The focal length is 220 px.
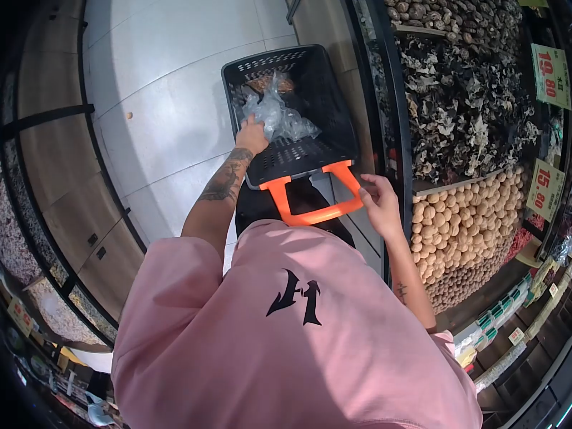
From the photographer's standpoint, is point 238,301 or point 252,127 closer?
point 238,301

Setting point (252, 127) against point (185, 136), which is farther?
point (185, 136)

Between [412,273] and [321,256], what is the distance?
0.617 ft

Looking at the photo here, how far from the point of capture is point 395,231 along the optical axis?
1.211 ft

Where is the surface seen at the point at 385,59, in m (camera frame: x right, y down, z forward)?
(0.201, -0.334, 0.343)

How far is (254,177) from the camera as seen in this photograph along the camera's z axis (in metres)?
0.750

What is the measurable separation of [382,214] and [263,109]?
0.569 meters

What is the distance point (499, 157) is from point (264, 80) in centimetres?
103.8

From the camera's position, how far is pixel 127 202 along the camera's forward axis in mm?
1320

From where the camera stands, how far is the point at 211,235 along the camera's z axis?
1.071 feet

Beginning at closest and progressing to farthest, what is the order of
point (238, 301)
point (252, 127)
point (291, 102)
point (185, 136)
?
point (238, 301)
point (252, 127)
point (291, 102)
point (185, 136)

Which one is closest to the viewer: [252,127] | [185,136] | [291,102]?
[252,127]

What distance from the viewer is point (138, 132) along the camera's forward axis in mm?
1117

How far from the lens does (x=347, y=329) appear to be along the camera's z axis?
0.627ft

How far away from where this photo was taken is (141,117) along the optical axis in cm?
107.3

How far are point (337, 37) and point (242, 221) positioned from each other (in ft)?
2.109

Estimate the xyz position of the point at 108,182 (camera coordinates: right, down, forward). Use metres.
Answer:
(-1.344, -0.228, 1.225)

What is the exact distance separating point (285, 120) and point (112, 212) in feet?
4.196

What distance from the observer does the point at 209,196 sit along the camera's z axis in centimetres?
36.0

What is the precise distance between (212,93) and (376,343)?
4.344 feet

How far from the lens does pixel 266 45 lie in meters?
0.982

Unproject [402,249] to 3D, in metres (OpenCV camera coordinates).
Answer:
(0.215, 0.066, 0.363)
